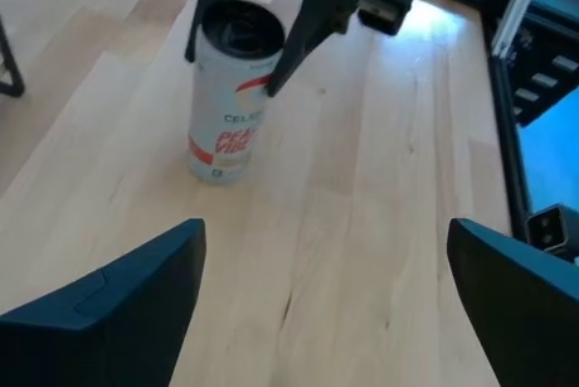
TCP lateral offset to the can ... 4.7 centimetres left
